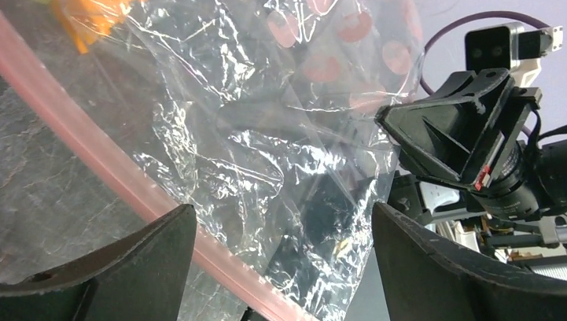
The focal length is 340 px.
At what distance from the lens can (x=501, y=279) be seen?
0.065 meters

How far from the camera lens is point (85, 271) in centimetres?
7.4

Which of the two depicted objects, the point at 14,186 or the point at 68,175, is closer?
the point at 14,186

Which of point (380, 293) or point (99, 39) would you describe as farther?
point (380, 293)

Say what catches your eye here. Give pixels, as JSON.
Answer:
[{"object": "zipper", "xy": [115, 171]}]

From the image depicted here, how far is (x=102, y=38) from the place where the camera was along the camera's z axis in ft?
0.886

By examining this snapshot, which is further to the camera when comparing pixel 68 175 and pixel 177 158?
pixel 177 158

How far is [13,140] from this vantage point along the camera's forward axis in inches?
7.96

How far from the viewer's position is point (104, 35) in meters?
0.271

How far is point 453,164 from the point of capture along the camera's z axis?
262mm

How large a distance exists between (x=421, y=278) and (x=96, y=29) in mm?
286

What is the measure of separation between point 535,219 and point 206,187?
12.43 inches

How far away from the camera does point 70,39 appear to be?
25.0cm

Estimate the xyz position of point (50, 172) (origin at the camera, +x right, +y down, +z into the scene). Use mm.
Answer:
(-147, 8, 214)

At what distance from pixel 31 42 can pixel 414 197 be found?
0.397 m

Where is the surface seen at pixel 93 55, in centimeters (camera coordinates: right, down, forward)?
(-14.7, -8.1, 26.2)

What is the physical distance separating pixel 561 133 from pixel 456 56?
35.4 centimetres

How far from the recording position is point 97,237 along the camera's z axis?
0.746ft
